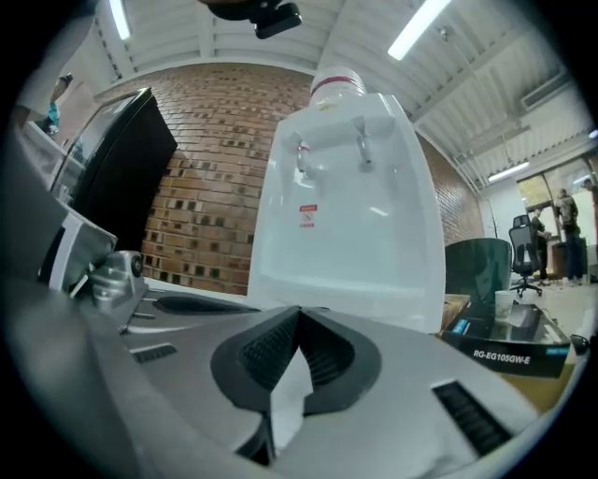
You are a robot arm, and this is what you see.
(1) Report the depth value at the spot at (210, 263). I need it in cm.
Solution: It's about 56.8 centimeters away.
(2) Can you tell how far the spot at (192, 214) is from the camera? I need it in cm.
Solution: That's 57.6 centimeters.
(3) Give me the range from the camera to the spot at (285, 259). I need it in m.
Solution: The camera is 0.241 meters from the spot at (285, 259).
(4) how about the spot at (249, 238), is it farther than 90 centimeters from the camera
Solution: No
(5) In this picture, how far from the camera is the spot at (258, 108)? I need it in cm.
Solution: Looks like 76.4 centimeters.
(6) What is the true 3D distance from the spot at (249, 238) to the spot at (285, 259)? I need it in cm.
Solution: Approximately 44.2 centimeters.
